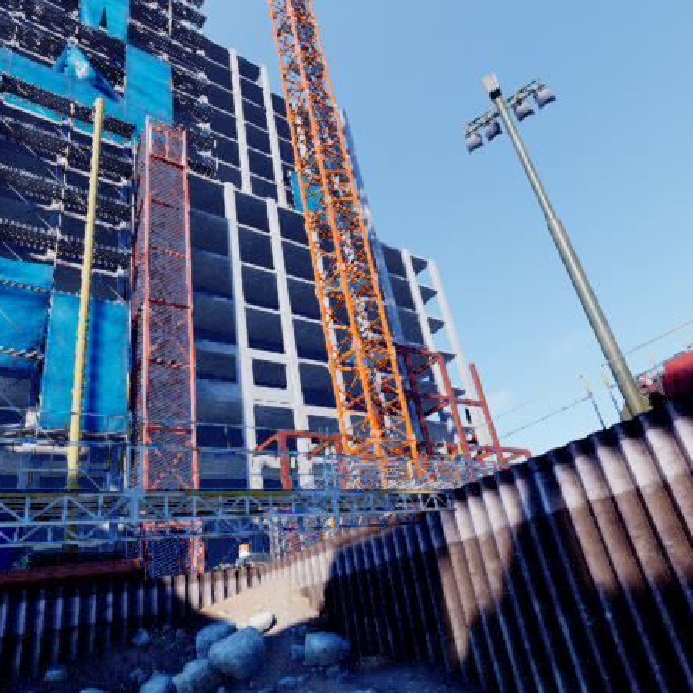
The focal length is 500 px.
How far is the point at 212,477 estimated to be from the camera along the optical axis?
109ft

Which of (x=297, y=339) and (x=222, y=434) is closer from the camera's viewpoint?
(x=222, y=434)

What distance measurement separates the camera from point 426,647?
1238cm

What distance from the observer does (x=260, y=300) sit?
144 feet

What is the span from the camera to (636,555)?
8793mm

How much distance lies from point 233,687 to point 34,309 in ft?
73.2

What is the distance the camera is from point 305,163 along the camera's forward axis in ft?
111

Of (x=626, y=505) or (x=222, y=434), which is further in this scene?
(x=222, y=434)

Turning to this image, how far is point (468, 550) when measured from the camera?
1173cm

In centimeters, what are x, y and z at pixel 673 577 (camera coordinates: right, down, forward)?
(566, 401, 829)

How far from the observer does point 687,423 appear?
8.57m

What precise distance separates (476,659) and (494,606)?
1.31 metres

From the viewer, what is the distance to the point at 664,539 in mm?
8437

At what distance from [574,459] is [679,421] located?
210cm

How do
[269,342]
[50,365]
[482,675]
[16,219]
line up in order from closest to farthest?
1. [482,675]
2. [50,365]
3. [16,219]
4. [269,342]

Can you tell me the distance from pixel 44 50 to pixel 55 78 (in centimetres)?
525

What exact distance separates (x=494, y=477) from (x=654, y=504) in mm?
3532

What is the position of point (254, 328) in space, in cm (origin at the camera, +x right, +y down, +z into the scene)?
(-744, -129, 4026)

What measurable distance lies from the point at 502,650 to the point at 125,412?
2202 centimetres

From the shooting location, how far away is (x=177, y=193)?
115 ft

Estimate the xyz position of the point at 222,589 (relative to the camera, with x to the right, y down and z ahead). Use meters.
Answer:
(-4.78, 9.45, 18.67)

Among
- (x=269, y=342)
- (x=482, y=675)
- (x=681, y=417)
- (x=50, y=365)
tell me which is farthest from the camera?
(x=269, y=342)
